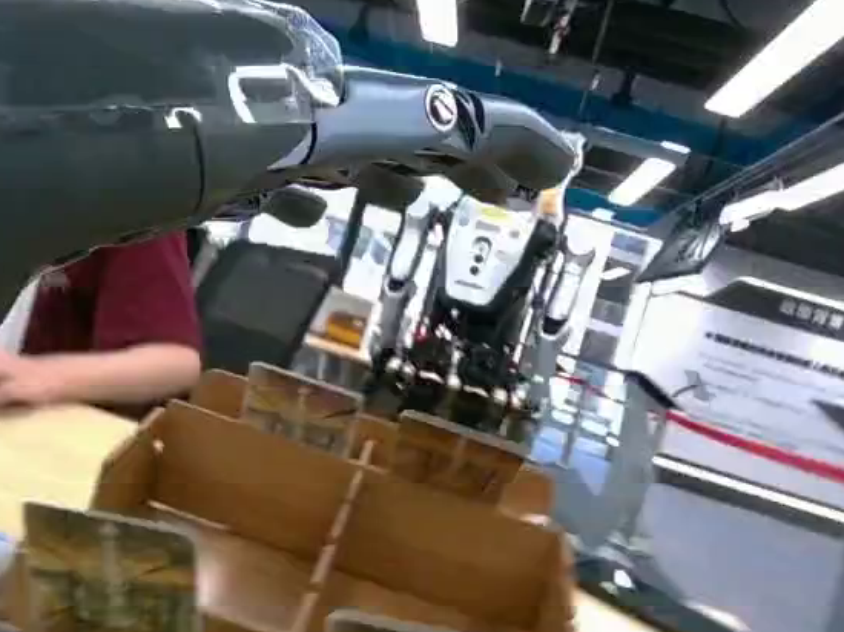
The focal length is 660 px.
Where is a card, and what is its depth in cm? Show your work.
Position in the image: (112, 605)
Endpoints: (28, 576), (197, 608)
Size in pixels = √((197 − 28)² + (608 − 576)²) = 172 px
Real size ≈ 5.2 cm
Distance from the camera = focal length × real size / size in pixels = 660 × 5.2 / 172 = 20.0 cm
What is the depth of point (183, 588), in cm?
18.8
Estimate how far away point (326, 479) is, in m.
0.29
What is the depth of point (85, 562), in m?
0.19
